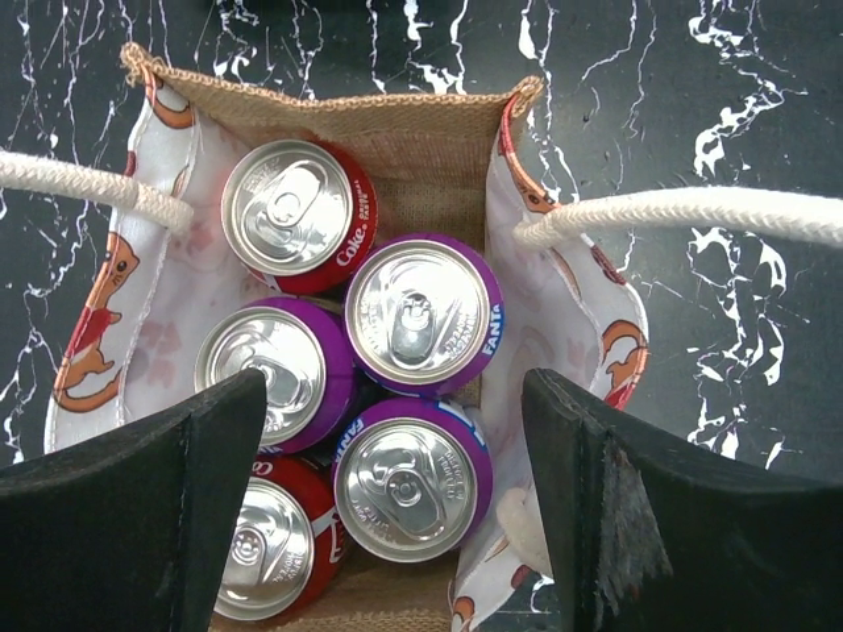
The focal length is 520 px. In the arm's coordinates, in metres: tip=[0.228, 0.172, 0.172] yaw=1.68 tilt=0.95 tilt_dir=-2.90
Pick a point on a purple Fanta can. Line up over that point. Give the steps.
Purple Fanta can: pixel (423, 302)
Spot straight below the gripper: (416, 373)
Error right in the image: about 0.003 m
Error up in the image: about 0.026 m
Image right, in the arm's axes = (cos(yaw), sin(yaw)) = (cos(1.68), sin(1.68)) = (-0.109, 0.994)
Image up, in the arm's axes = (-sin(yaw), cos(yaw)) = (-0.994, -0.109)
Move = error right * image right + error up * image up = 0.003 * (-0.109, 0.994) + 0.026 * (-0.994, -0.109) = (-0.026, 0.000) m
Goal = tip + move = (0.228, 0.172) + (-0.026, 0.000) = (0.202, 0.172) m
Distance to move = sqrt((-0.026)^2 + 0.000^2) = 0.026 m
Lined up before the move (within 0.02 m)? 0.026 >= 0.02, so no
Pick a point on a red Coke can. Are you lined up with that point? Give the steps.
Red Coke can: pixel (299, 204)
Spot straight below the gripper: (416, 373)
Error right in the image: about -0.045 m
Error up in the image: about 0.064 m
Image right, in the arm's axes = (cos(yaw), sin(yaw)) = (cos(1.68), sin(1.68)) = (-0.109, 0.994)
Image up, in the arm's axes = (-sin(yaw), cos(yaw)) = (-0.994, -0.109)
Move = error right * image right + error up * image up = -0.045 * (-0.109, 0.994) + 0.064 * (-0.994, -0.109) = (-0.059, -0.052) m
Goal = tip + move = (0.228, 0.172) + (-0.059, -0.052) = (0.169, 0.120) m
Distance to move = sqrt((-0.059)^2 + (-0.052)^2) = 0.079 m
Lined up (within 0.02 m)? 0.079 >= 0.02, so no
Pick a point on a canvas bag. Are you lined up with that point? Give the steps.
Canvas bag: pixel (437, 154)
Spot straight below the gripper: (416, 373)
Error right in the image: about 0.006 m
Error up in the image: about 0.088 m
Image right, in the arm's axes = (cos(yaw), sin(yaw)) = (cos(1.68), sin(1.68)) = (-0.109, 0.994)
Image up, in the arm's axes = (-sin(yaw), cos(yaw)) = (-0.994, -0.109)
Move = error right * image right + error up * image up = 0.006 * (-0.109, 0.994) + 0.088 * (-0.994, -0.109) = (-0.088, -0.004) m
Goal = tip + move = (0.228, 0.172) + (-0.088, -0.004) = (0.140, 0.168) m
Distance to move = sqrt((-0.088)^2 + (-0.004)^2) = 0.088 m
Lined up (within 0.02 m)? 0.088 >= 0.02, so no
